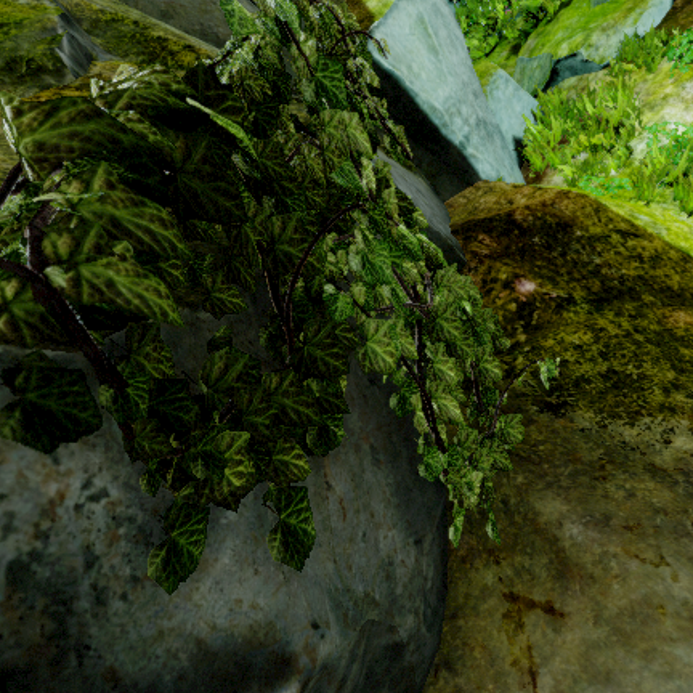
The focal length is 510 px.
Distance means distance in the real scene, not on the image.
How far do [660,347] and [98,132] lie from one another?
9.45 feet

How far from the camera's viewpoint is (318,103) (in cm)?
187

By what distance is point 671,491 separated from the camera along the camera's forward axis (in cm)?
214

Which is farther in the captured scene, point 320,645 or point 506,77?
point 506,77

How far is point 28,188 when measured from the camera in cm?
114

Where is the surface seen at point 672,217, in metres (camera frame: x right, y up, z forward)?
(2.80, 1.09, 4.20)

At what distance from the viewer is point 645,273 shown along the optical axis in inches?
133

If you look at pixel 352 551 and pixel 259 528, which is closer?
pixel 259 528

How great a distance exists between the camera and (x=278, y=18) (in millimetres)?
1848

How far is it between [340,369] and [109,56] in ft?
7.67

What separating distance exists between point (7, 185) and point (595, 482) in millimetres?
2202

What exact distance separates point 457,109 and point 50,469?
500cm

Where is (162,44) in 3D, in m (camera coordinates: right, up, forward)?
(-0.88, 1.47, 2.88)

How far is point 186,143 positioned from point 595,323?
2.35 meters

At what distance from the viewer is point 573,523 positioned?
191 centimetres

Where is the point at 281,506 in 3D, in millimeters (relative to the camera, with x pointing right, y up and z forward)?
(-140, -363, 1146)

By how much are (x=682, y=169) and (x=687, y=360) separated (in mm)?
2904

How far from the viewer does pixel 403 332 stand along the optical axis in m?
1.68

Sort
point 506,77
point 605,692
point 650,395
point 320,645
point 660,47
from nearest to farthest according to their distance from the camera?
point 320,645 < point 605,692 < point 650,395 < point 660,47 < point 506,77

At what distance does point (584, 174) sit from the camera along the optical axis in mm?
5097

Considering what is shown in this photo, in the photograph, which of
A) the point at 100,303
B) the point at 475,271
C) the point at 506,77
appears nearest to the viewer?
the point at 100,303

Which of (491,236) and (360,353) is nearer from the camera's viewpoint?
(360,353)

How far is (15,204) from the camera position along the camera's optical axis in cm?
114
